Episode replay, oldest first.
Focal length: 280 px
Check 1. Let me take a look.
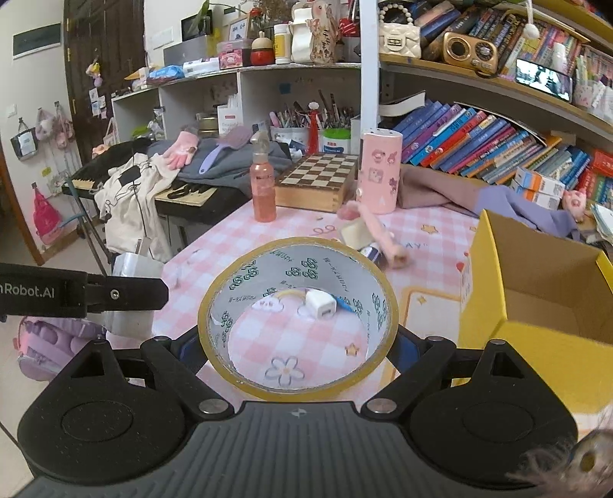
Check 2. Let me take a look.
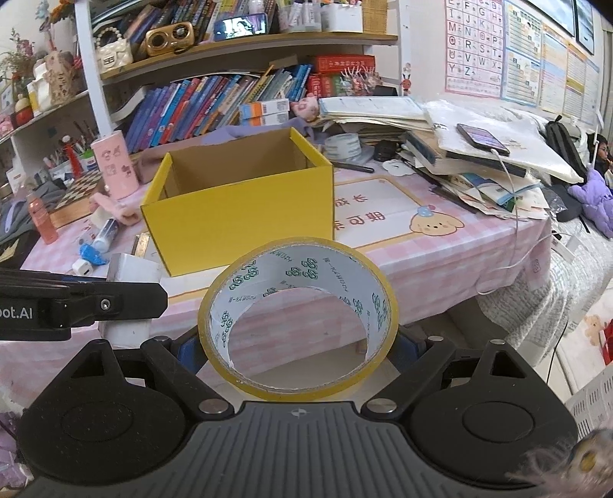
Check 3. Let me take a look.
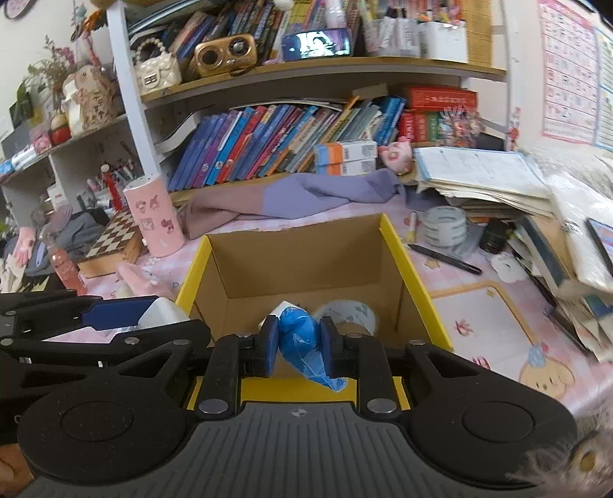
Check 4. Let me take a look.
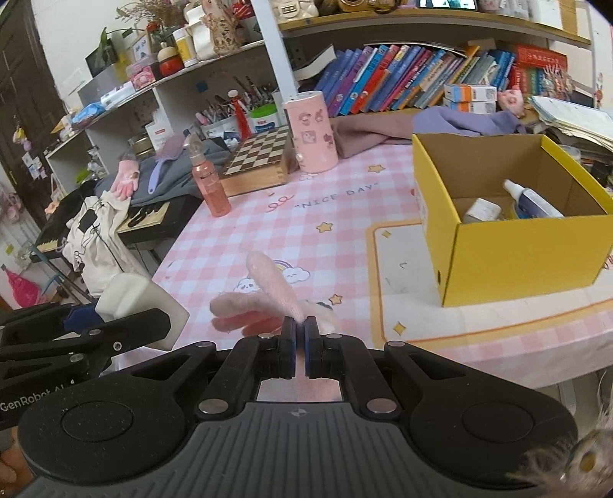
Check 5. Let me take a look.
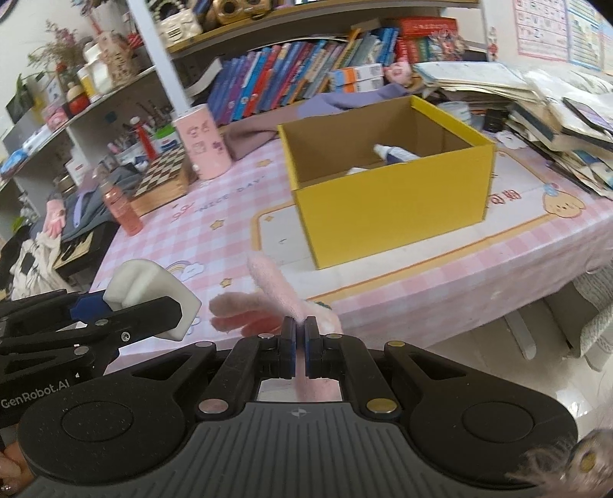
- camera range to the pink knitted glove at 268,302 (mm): 153
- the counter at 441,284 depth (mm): 293
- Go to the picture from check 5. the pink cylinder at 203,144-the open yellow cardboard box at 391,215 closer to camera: open yellow cardboard box
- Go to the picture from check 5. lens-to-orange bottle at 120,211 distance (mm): 515
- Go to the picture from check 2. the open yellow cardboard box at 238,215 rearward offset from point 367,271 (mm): 220
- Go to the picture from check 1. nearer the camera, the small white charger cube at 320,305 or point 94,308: point 94,308
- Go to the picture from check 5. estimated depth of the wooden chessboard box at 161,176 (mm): 618
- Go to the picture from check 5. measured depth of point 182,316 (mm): 157
